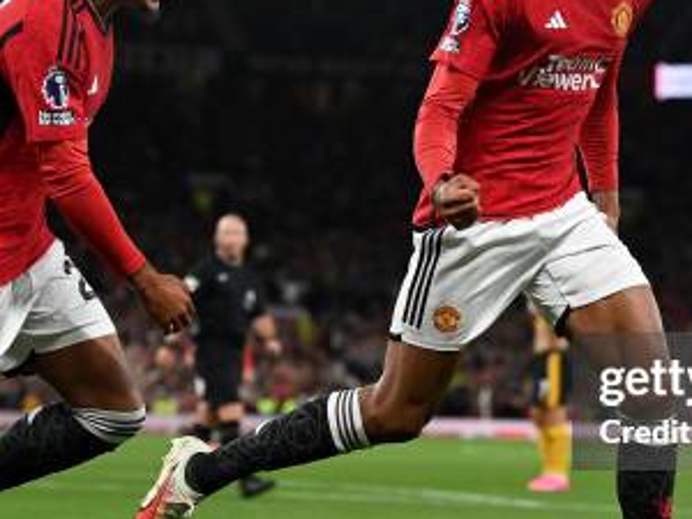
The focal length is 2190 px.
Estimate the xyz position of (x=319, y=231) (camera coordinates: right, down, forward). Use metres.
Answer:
(-0.61, -0.64, 50.39)

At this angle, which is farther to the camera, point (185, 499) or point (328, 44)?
point (328, 44)

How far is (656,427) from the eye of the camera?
7306 mm

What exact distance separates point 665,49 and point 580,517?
31400 millimetres

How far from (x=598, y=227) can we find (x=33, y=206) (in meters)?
1.94

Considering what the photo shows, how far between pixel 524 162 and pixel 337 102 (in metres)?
47.4

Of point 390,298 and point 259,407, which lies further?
point 390,298

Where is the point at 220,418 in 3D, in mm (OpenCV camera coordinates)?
(-1045, 1325, 18313)

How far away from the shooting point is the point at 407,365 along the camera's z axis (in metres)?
7.64

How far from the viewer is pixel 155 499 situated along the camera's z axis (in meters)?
7.96

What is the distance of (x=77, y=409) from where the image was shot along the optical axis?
7.59 metres

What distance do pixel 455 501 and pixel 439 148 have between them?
36.3 feet

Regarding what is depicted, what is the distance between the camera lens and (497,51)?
24.5ft

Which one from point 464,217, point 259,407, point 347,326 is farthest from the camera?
point 347,326

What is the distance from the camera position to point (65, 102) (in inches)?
269

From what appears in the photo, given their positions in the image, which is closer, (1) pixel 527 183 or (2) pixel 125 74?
(1) pixel 527 183

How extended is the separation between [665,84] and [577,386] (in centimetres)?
2379

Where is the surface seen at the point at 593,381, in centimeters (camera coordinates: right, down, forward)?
(89, 44, 787)

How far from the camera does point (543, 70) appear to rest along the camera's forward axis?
7.50 meters

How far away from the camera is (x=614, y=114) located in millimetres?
8006

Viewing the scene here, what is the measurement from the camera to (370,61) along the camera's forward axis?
53.5m

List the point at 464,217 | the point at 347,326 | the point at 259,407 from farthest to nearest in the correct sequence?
the point at 347,326 → the point at 259,407 → the point at 464,217

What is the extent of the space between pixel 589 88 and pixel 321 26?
4483 cm
